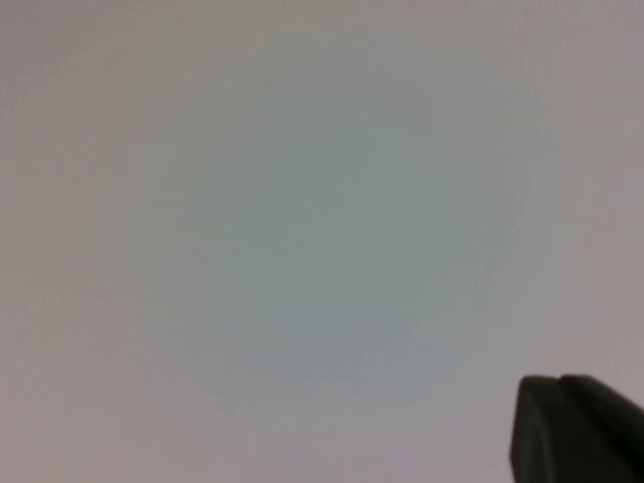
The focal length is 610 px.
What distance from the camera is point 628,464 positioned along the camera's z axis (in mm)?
84

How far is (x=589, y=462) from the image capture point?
84 millimetres

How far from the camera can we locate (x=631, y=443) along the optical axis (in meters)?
0.090

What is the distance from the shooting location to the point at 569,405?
100mm

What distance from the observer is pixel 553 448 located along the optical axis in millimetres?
89

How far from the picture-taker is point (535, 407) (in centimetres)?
10.3
